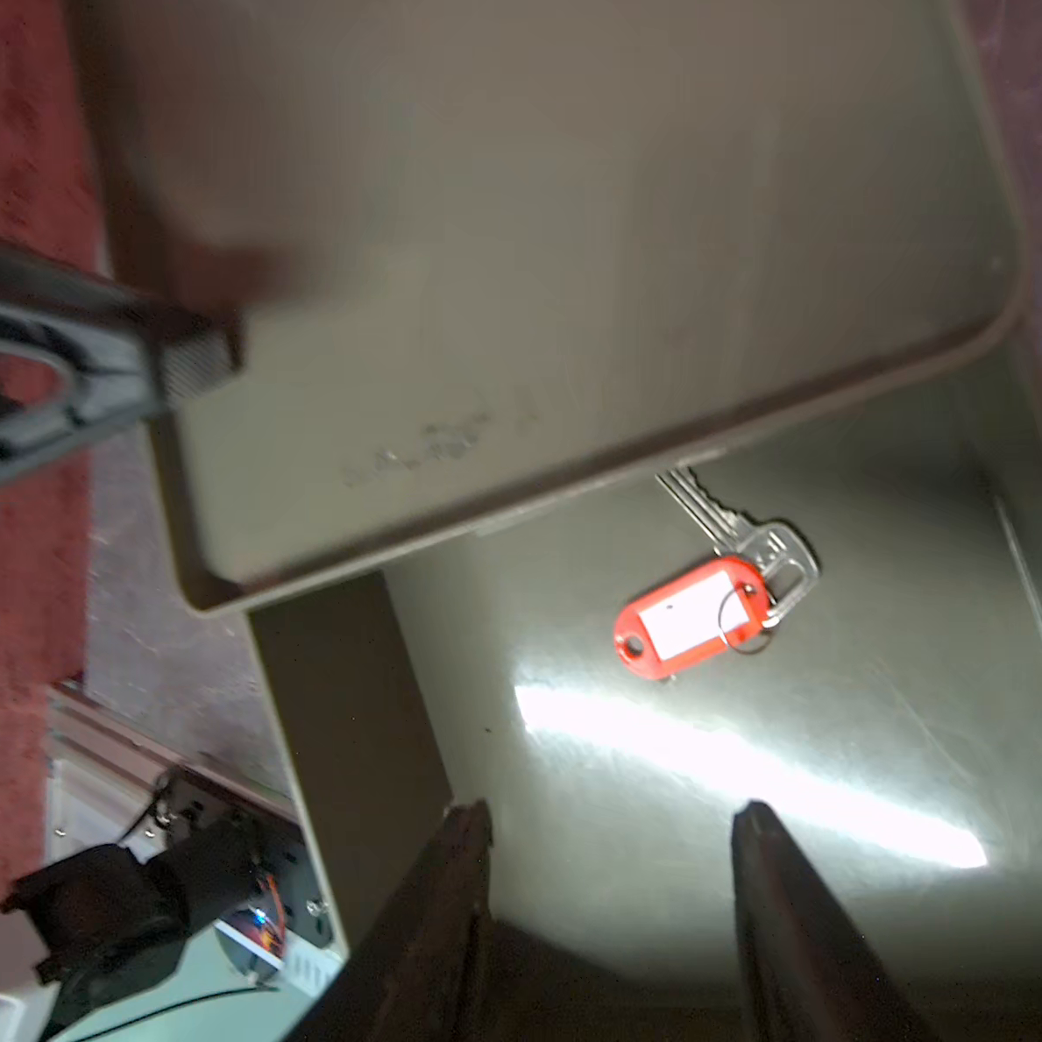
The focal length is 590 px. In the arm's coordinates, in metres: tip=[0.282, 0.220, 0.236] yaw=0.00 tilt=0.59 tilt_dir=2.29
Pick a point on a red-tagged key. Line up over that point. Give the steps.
Red-tagged key: pixel (703, 613)
Going straight down, the gripper lands at: (720, 686)
Offset right in the picture: about -0.004 m
Offset up in the picture: about 0.021 m
Picture right, in the arm's axes = (cos(yaw), sin(yaw)) = (cos(0.00), sin(0.00)) = (1.000, 0.000)
Picture up, in the arm's axes = (-sin(yaw), cos(yaw)) = (0.000, 1.000)
Move = offset right * picture right + offset up * picture up = -0.004 * (1.000, 0.000) + 0.021 * (0.000, 1.000) = (-0.004, 0.021) m
New position = tip + move = (0.282, 0.220) + (-0.004, 0.021) = (0.278, 0.241) m
Length of the move = sqrt((-0.004)^2 + 0.021^2) = 0.021 m
Lined up already (within 0.02 m)? 0.021 >= 0.02, so no
